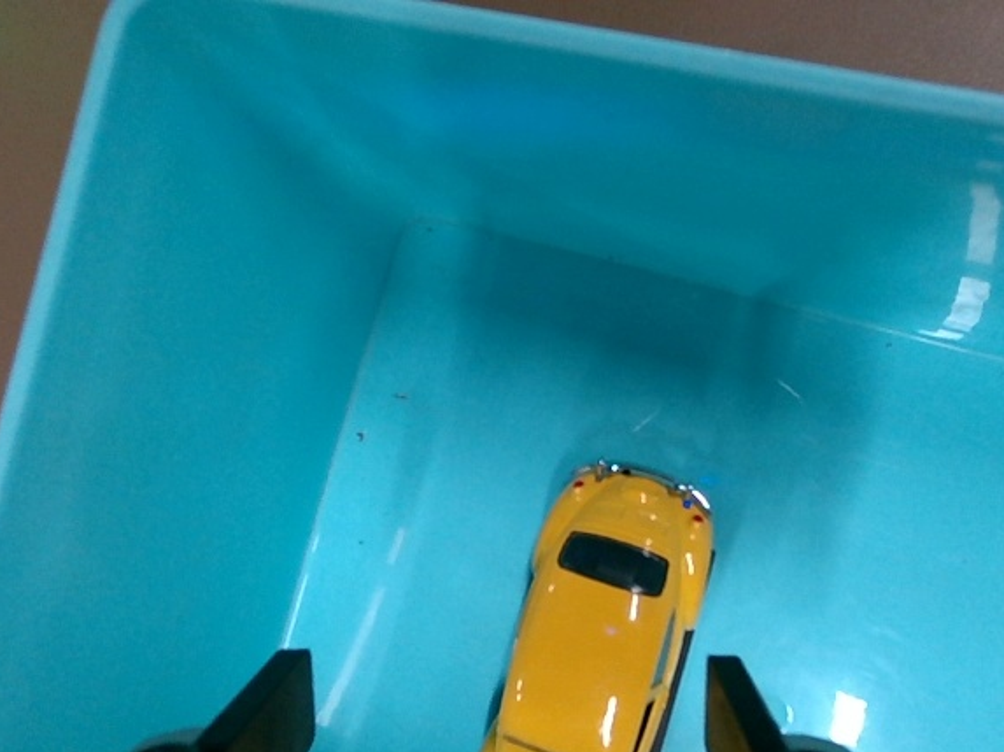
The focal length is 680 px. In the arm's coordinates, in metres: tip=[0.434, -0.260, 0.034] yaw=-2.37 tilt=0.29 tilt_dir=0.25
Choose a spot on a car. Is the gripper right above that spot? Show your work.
Car: at (600, 684)
Going straight down, the gripper lands at: (522, 662)
Gap right in the image ≈ 0.020 m
Gap up in the image ≈ -0.004 m
Image right, in the arm's axes = (cos(yaw), sin(yaw)) = (cos(-2.37), sin(-2.37)) = (-0.717, -0.697)
Image up, in the arm's axes = (-sin(yaw), cos(yaw)) = (0.697, -0.717)
Move = gap right * image right + gap up * image up = 0.020 * (-0.717, -0.697) + (-0.004) * (0.697, -0.717) = (-0.017, -0.011) m
Goal = tip + move = (0.434, -0.260) + (-0.017, -0.011) = (0.417, -0.271) m
Length of the move = sqrt((-0.017)^2 + (-0.011)^2) = 0.02025 m
Lined up (within 0.02 m)? 0.02025 >= 0.02, so no
